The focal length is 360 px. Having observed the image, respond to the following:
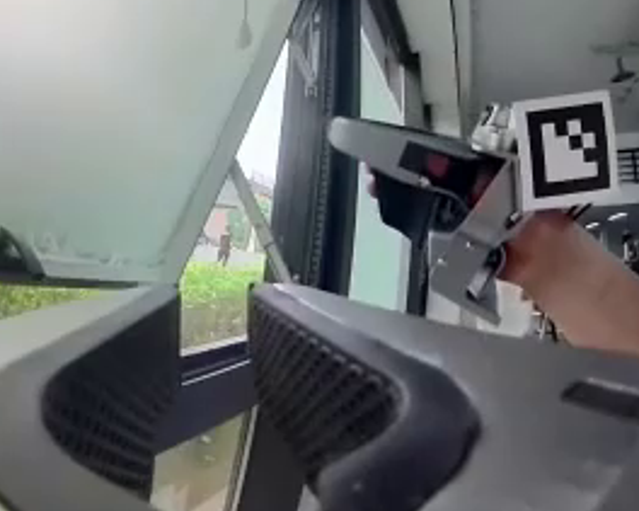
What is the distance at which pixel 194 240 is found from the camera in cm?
74.3

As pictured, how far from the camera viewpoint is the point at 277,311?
10.9 cm

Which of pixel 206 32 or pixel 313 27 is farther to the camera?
pixel 313 27

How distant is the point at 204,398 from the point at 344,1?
0.786 metres

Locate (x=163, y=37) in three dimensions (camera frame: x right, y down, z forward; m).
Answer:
(-0.247, -0.348, 0.481)

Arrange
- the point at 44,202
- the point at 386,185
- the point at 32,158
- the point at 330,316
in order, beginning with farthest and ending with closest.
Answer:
the point at 44,202 → the point at 32,158 → the point at 386,185 → the point at 330,316

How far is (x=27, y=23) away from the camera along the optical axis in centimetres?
28.8

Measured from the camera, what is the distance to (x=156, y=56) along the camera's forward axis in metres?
0.491

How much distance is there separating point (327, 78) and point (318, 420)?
0.697 metres

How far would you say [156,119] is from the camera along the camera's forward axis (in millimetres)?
560

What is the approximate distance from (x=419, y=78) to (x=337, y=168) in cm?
215.2

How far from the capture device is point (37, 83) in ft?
1.131

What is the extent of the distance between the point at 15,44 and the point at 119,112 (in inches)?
8.09

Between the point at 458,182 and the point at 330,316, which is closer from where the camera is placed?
the point at 330,316

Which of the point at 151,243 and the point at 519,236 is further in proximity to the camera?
the point at 151,243

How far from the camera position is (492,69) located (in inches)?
115.92

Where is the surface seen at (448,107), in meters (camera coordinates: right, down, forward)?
(1.249, -1.265, 3.240)

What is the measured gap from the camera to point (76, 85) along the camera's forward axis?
39.7cm

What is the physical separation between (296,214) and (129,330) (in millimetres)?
620

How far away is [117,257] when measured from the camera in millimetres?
639

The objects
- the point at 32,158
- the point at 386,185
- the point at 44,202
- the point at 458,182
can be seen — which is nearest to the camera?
the point at 458,182

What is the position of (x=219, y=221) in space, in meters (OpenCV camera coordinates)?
(-0.209, -0.065, 0.764)

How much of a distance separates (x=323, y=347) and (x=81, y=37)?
0.518 m
